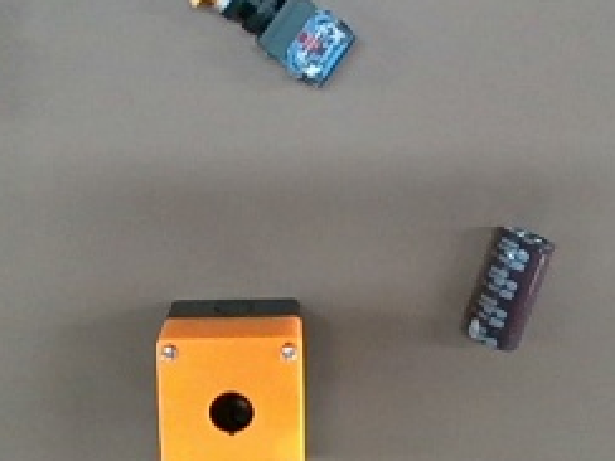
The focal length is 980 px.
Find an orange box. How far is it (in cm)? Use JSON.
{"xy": [228, 351], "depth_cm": 48.1}
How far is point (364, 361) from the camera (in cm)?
54.7
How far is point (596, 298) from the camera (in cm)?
54.3
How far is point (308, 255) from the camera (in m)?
0.535
